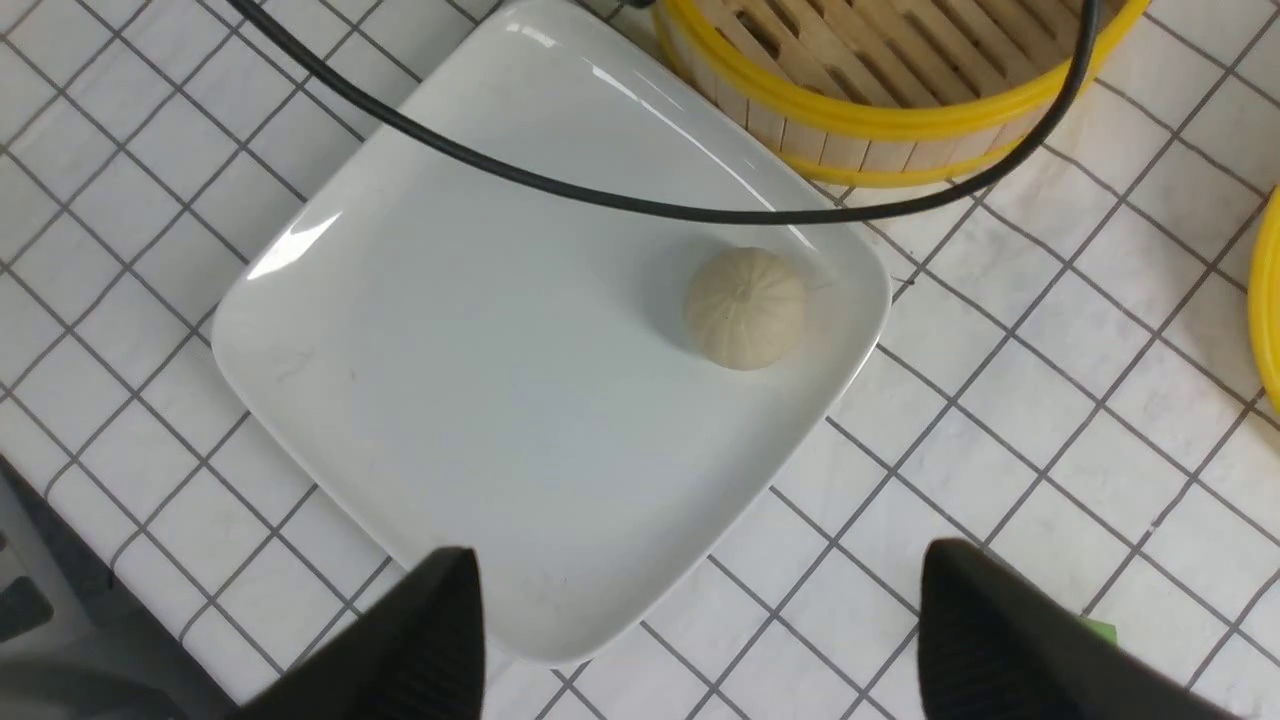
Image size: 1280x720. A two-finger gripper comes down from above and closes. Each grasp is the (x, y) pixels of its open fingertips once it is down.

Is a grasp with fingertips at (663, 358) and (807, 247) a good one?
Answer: Yes

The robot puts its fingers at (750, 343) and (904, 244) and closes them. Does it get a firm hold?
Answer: No

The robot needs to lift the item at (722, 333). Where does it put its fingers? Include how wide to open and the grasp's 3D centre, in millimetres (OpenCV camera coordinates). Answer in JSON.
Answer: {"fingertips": [[660, 310], [826, 320]], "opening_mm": 72, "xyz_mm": [45, -23, 393]}

